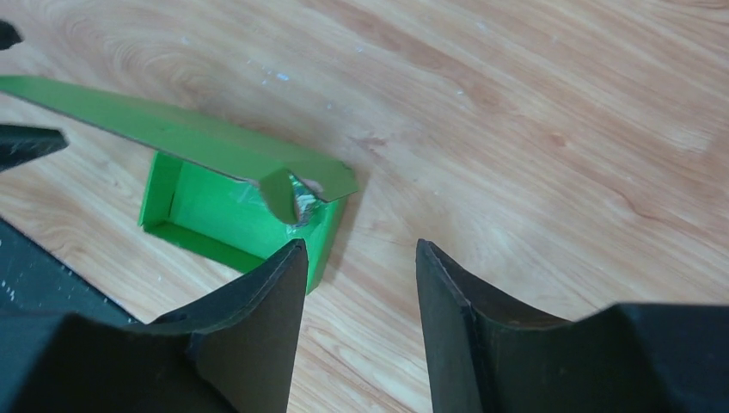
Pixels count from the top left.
Robot, is the bright green thin cardboard box located at (x=234, y=221) under 59 mm from your finger tips?
No
